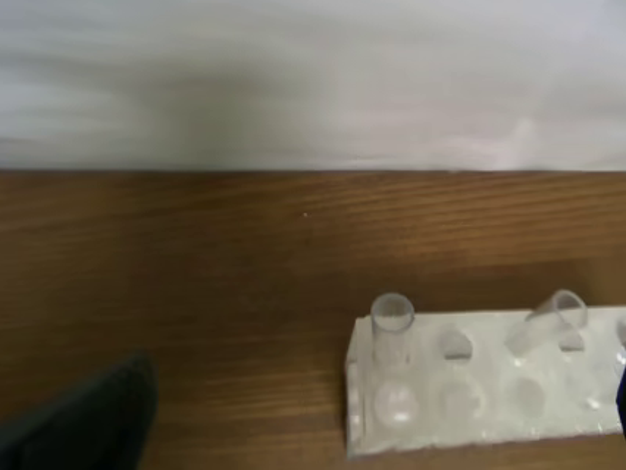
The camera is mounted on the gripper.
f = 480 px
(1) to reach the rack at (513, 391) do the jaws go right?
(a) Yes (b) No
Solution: (a)
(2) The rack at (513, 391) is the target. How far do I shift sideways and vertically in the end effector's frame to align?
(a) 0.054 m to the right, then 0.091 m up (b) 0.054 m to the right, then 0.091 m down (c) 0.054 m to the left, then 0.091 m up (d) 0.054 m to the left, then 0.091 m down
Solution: (b)
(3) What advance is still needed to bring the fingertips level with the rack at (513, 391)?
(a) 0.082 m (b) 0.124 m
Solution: (a)
